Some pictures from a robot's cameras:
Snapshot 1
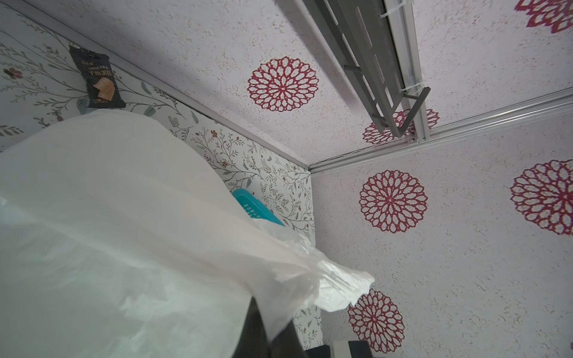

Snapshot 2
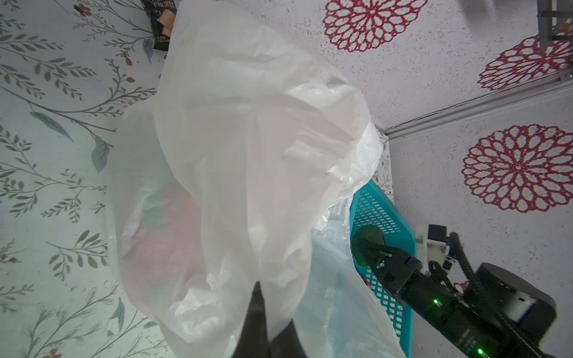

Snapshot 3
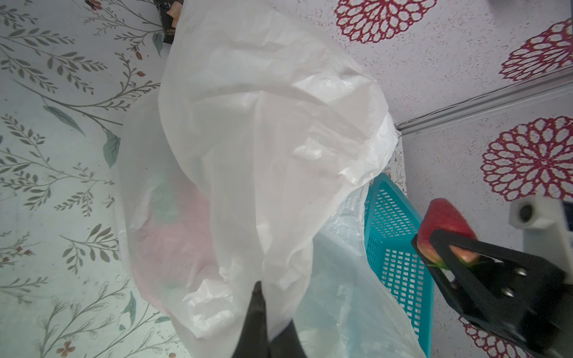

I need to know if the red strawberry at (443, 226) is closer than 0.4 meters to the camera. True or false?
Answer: True
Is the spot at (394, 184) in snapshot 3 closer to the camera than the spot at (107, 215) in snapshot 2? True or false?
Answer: False
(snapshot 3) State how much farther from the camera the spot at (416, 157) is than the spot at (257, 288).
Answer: 0.635 meters
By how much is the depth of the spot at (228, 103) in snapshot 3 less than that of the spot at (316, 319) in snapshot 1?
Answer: 0.606 meters
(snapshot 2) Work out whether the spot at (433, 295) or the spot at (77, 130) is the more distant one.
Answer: The spot at (433, 295)
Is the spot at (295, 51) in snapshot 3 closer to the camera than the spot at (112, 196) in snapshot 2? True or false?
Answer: True
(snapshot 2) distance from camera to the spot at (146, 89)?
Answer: 0.270 meters
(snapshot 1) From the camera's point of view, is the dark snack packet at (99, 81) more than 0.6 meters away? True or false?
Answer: False
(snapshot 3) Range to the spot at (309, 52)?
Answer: 0.120 meters
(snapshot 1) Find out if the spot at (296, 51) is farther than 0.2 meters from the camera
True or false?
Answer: True
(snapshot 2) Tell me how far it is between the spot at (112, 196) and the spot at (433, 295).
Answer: 0.443 meters
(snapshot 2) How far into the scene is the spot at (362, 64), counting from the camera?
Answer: 0.476 meters
